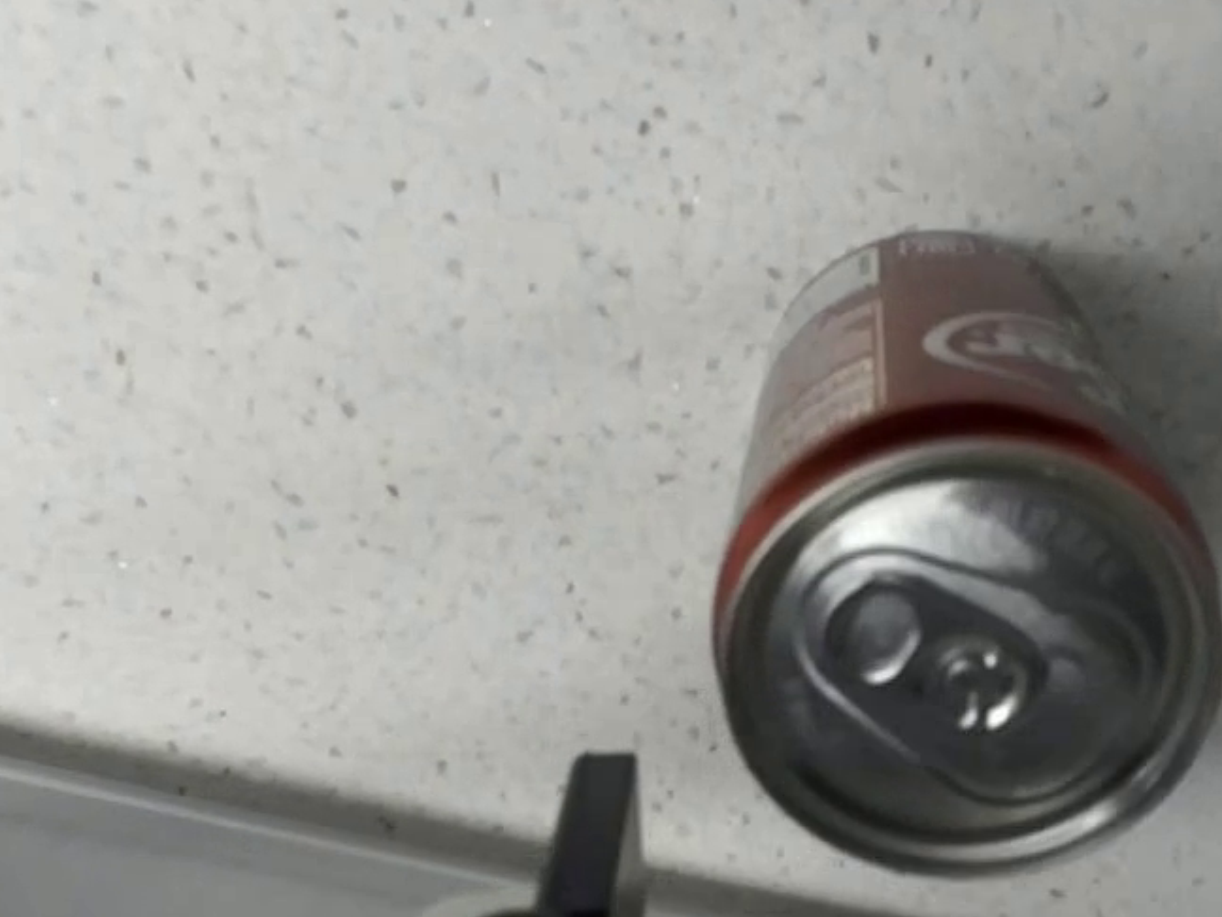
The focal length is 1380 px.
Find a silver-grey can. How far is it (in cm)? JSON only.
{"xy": [970, 625], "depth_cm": 14.6}
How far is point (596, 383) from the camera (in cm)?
24.4
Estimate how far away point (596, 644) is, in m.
0.269
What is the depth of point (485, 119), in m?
0.225
